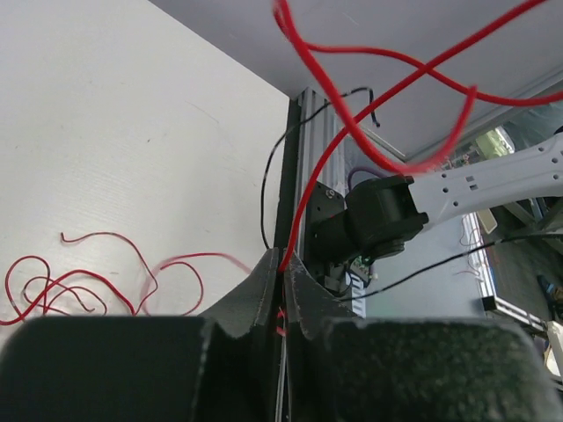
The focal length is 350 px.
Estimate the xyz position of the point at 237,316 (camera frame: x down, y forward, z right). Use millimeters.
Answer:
(22, 77, -10)

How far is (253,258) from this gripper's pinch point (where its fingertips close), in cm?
26.6

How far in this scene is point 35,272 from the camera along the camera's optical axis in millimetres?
272

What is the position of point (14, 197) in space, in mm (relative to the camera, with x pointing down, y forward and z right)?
(-16, 283, -223)

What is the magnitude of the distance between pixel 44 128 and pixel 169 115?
0.441 ft

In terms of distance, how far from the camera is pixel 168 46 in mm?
458

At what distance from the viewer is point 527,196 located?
0.38 m

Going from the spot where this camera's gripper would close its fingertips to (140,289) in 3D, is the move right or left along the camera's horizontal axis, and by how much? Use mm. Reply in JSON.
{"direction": "left", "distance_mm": 131}

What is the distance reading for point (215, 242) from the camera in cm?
38.8

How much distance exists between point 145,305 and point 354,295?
0.29 metres

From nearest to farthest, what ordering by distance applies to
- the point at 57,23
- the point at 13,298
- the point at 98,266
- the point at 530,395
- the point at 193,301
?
the point at 530,395, the point at 13,298, the point at 98,266, the point at 193,301, the point at 57,23

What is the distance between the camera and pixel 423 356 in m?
0.03

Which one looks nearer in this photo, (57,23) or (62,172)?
(62,172)

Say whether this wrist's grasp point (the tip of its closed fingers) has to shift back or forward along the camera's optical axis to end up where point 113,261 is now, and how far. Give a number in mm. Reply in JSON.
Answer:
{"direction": "forward", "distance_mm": 162}

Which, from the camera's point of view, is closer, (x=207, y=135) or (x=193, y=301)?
(x=193, y=301)

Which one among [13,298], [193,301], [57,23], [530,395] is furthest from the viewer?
[57,23]

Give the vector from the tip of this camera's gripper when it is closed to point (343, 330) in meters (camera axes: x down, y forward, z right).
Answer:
(-0.006, -0.117, 0.007)

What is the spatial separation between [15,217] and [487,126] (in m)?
0.74

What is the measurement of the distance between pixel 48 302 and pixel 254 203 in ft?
0.81

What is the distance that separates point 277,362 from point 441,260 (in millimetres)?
460

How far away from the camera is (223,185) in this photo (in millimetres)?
425

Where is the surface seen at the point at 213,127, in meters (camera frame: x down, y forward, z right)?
(-0.118, 0.453, -0.092)

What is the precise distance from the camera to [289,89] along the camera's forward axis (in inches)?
25.16

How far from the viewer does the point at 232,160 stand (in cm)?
45.2

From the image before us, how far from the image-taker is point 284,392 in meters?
0.37

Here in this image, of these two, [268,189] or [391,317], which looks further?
[391,317]

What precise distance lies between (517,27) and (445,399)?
67.2cm
